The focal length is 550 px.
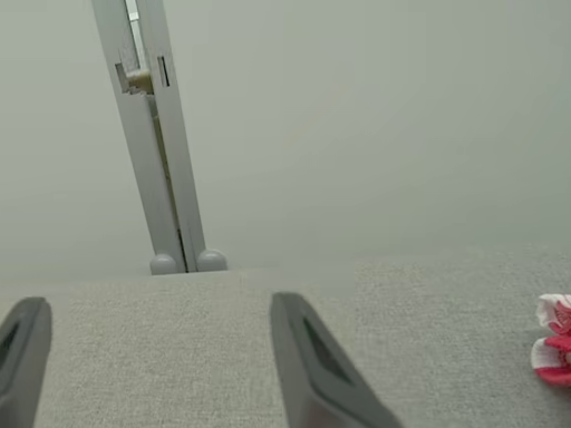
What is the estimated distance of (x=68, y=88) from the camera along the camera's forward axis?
2.217ft

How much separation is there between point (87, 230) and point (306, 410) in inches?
28.62

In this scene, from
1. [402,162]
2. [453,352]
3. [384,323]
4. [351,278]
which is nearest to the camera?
[453,352]

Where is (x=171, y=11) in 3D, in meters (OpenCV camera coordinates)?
(-0.130, -0.232, 0.641)

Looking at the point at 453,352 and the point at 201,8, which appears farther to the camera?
the point at 201,8

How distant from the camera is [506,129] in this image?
0.699 metres

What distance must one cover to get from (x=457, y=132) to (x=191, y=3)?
335 millimetres

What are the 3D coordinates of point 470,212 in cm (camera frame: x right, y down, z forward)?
(21.5, 0.1, 74.0)

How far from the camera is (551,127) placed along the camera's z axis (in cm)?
69.8

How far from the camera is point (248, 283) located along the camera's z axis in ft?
1.431

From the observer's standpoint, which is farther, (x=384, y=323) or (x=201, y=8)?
(x=201, y=8)

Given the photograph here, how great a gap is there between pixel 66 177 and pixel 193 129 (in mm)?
192

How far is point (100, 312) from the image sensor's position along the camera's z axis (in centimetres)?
40.6

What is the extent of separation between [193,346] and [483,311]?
0.589 ft

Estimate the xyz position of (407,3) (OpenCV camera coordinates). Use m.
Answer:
(0.121, -0.217, 0.645)

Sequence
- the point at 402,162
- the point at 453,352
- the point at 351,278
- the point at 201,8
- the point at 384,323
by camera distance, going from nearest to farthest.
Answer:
the point at 453,352 < the point at 384,323 < the point at 351,278 < the point at 201,8 < the point at 402,162

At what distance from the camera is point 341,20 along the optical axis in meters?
0.650

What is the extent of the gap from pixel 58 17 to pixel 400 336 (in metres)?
0.543

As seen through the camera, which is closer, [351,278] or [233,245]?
[351,278]

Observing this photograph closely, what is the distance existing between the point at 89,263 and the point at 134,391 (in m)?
0.509

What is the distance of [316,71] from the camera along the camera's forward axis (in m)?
0.671

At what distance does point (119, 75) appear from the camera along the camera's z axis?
672 mm

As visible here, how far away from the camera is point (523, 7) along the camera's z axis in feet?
2.126
